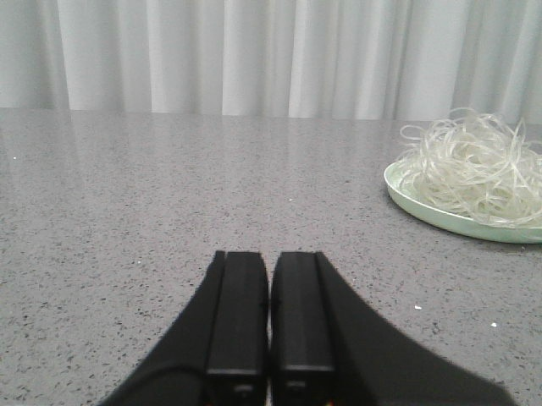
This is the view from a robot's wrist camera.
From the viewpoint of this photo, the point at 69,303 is 25.7 cm away.
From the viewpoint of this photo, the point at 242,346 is 7.7 cm away.
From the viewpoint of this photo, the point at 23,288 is 26.8 cm away.
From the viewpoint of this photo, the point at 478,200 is 33.6 cm away.
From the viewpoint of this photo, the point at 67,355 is 21.7 cm away.
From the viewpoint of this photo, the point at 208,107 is 79.7 cm away.
